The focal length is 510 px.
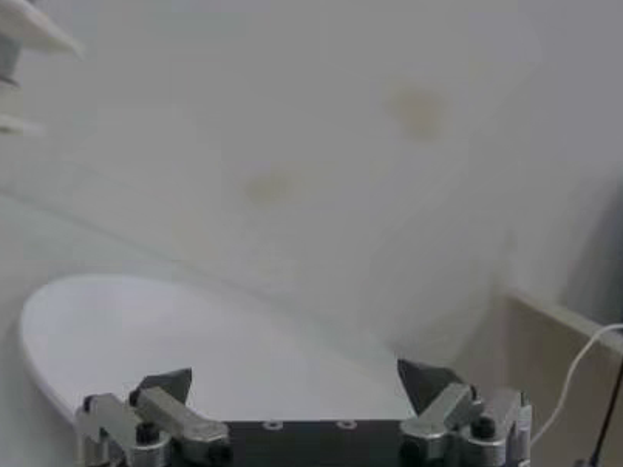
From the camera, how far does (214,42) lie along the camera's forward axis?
654 millimetres

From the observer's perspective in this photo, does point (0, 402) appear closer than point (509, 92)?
Yes

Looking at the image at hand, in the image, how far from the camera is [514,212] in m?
0.770

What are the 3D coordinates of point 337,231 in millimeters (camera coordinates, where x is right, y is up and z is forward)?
(35, 3, 720)

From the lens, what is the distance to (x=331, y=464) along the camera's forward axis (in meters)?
0.141

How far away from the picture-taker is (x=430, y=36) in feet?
2.303

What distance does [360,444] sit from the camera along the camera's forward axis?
0.500 feet

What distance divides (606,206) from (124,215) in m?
0.705

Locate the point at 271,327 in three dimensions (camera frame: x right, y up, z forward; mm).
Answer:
(-41, -95, 513)

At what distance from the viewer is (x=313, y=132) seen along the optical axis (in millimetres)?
692

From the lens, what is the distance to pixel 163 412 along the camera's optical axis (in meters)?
0.158

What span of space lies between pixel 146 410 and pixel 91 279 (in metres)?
0.269

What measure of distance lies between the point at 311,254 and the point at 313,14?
31.4cm

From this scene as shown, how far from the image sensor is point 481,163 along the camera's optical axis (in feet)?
2.449

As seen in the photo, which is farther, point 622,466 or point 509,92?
point 622,466

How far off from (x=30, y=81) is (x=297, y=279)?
1.413 ft

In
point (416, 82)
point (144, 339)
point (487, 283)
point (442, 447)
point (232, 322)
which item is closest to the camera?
point (442, 447)

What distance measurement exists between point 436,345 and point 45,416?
622mm

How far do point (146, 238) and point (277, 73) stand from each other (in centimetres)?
27.9

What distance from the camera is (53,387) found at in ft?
0.766

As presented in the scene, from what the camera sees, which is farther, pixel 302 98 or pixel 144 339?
pixel 302 98

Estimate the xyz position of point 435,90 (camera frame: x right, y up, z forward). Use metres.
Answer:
(0.167, 0.194, 0.716)

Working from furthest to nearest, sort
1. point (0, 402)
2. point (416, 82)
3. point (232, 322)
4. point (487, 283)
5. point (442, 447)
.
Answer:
1. point (487, 283)
2. point (416, 82)
3. point (232, 322)
4. point (0, 402)
5. point (442, 447)
